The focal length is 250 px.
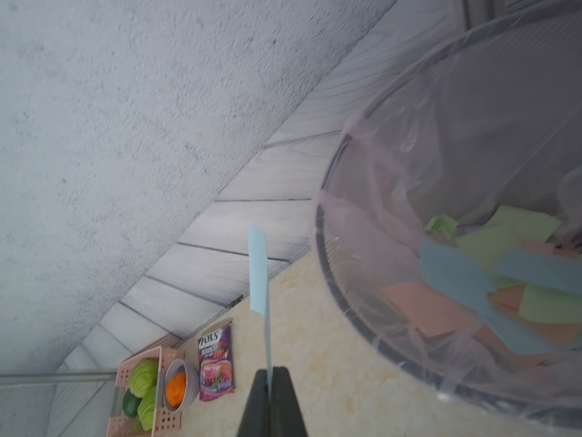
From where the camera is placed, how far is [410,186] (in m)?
0.28

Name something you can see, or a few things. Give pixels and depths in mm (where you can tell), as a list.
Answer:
- light blue sticky note (259, 271)
- bin (357, 289): 205 mm

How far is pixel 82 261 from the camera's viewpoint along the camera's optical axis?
443 millimetres

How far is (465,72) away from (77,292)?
72.9 cm

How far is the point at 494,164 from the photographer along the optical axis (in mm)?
266

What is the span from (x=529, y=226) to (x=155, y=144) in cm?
46.1

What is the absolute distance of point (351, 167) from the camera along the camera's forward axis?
0.24m

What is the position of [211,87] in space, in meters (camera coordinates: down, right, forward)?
(-0.158, -0.106, 0.319)

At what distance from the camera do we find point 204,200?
0.44m

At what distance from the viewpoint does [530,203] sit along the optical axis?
280 millimetres

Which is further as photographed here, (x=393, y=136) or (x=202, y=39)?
(x=202, y=39)

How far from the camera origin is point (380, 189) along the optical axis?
0.27 meters

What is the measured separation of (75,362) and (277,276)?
0.71 meters

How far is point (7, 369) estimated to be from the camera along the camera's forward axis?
0.60 metres

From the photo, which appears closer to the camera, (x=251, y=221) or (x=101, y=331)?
(x=251, y=221)

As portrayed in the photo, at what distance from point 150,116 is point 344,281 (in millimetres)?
310

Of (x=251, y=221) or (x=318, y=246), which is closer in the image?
(x=318, y=246)

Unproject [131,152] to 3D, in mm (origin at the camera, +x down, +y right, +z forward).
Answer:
(-88, -232, 338)
